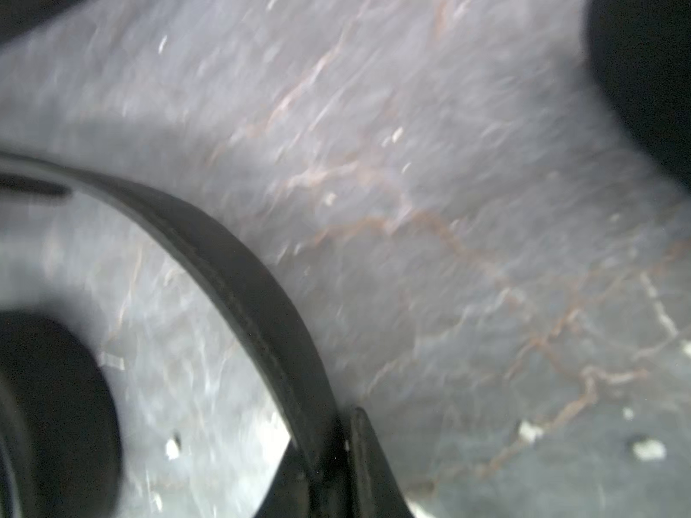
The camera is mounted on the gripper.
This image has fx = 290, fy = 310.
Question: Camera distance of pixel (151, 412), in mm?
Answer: ~119 mm

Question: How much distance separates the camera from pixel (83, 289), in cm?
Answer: ~12.5 cm

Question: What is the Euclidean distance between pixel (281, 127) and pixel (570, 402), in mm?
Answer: ~114 mm

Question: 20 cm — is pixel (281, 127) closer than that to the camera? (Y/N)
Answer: Y

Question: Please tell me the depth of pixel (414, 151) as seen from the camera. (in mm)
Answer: ~81 mm

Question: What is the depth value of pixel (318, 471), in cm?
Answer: ~7.0 cm

